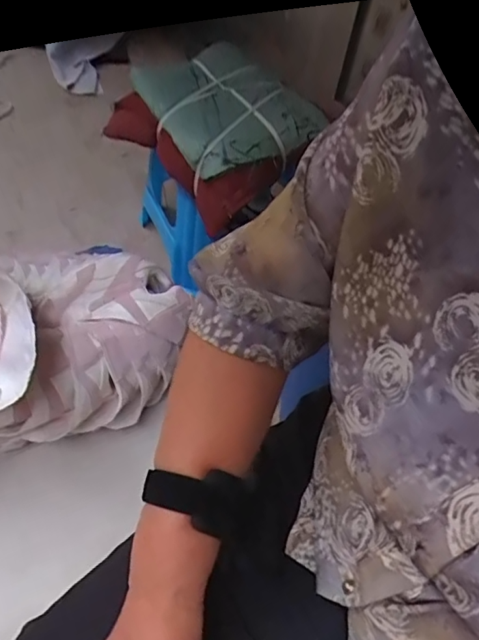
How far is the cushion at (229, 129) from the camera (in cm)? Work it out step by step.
Opposite edges: (132, 68), (277, 192)
Physical size ≈ 33.0 cm
Size in pixels = √((277 - 132)² + (192 - 68)²) = 191 px
Focal length ≈ 510 px
Distance = focal length × physical size / size in pixels = 510 × 33.0 / 191 = 88.1 cm
